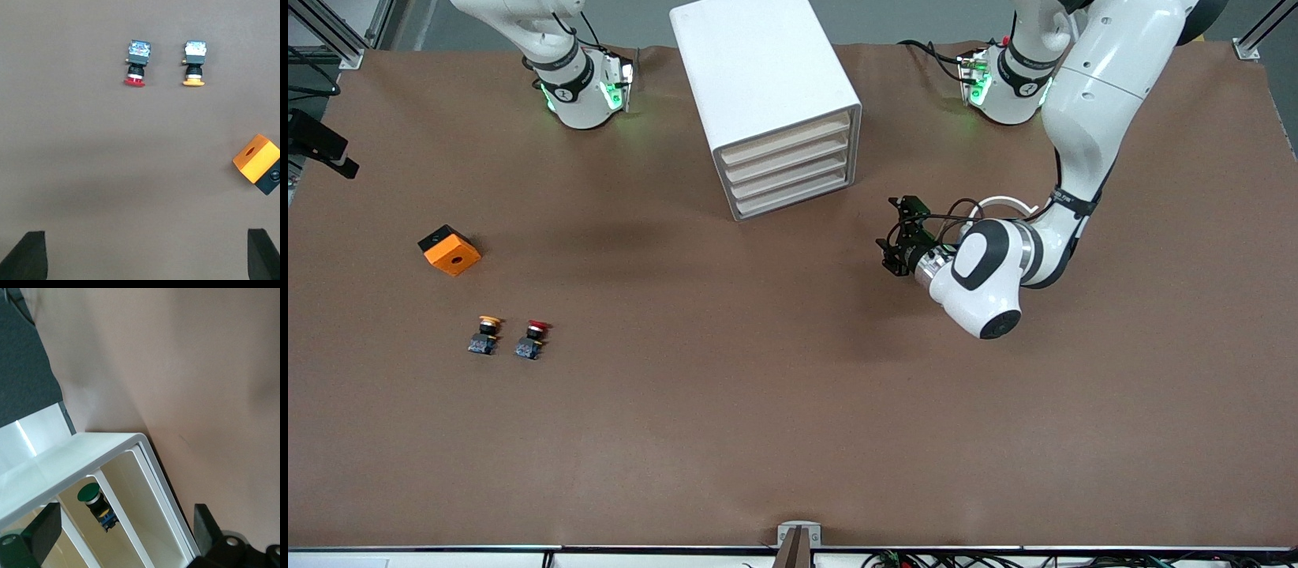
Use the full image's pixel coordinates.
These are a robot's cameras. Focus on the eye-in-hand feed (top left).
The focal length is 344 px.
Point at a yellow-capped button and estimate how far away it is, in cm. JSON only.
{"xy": [194, 62], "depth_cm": 60.2}
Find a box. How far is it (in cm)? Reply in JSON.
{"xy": [264, 164], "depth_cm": 57.0}
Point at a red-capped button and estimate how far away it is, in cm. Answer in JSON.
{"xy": [138, 62], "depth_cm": 60.0}
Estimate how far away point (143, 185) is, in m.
0.651
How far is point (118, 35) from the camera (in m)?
0.622
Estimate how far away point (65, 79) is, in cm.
63.0
